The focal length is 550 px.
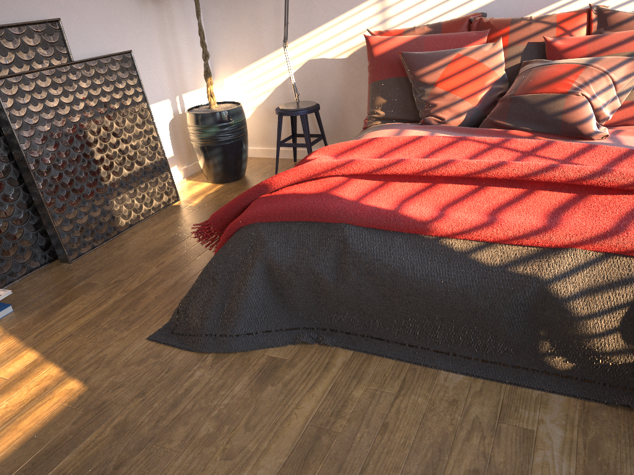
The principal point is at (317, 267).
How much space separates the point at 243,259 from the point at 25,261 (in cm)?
153

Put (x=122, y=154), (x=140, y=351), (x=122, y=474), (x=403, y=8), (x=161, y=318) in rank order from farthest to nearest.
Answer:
(x=403, y=8), (x=122, y=154), (x=161, y=318), (x=140, y=351), (x=122, y=474)

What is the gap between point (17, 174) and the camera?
9.64ft

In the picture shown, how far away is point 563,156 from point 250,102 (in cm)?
299

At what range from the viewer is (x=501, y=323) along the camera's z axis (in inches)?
72.7

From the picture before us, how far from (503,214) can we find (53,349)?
6.25 ft

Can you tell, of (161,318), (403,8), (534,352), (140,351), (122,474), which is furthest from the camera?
(403,8)

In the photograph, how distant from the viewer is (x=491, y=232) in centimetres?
185

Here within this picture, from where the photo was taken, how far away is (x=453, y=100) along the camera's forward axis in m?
2.99

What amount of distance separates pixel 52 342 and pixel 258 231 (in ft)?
3.43

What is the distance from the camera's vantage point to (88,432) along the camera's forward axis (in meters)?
1.86

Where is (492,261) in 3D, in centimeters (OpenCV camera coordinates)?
(59, -2, 186)

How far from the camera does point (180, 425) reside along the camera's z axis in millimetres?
1851

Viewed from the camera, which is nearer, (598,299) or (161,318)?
(598,299)

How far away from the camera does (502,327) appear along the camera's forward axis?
185 centimetres

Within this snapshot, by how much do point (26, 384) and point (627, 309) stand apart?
2161 mm

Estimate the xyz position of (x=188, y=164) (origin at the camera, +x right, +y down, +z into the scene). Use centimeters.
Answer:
(-104, -83, 442)

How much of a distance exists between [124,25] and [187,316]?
236 centimetres

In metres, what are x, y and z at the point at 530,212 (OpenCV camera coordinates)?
(0.74, -0.19, 1.90)

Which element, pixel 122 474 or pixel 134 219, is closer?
pixel 122 474

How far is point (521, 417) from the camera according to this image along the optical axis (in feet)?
5.71

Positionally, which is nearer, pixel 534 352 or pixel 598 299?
pixel 598 299

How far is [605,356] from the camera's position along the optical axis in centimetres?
173
